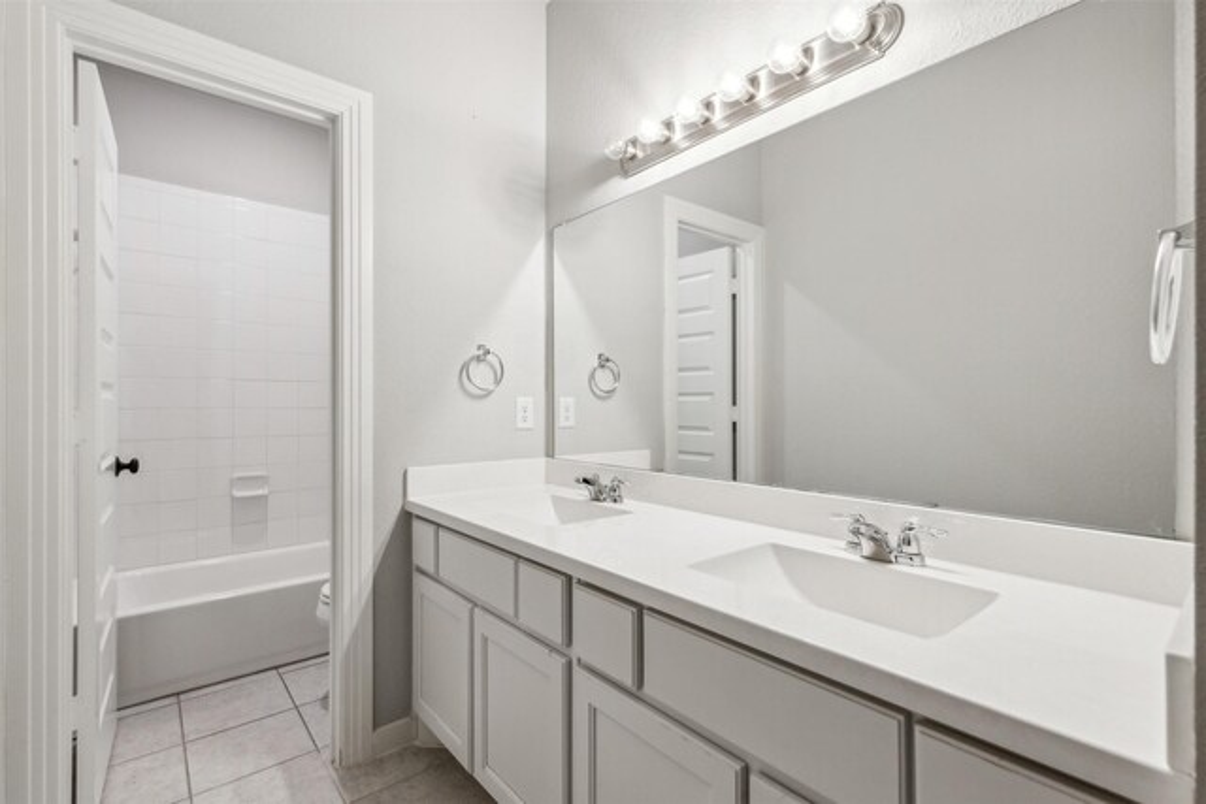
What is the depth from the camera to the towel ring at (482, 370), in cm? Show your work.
Opposite edges: (499, 354), (465, 392)
Real size parallel to the image plane ≈ 18.0 cm
Apparent size = √((499 − 465)² + (392 − 354)²) = 51 px
Focal length ≈ 570 px
Distance from the camera = focal length × real size / apparent size = 570 × 18.0 / 51 = 201.2 cm
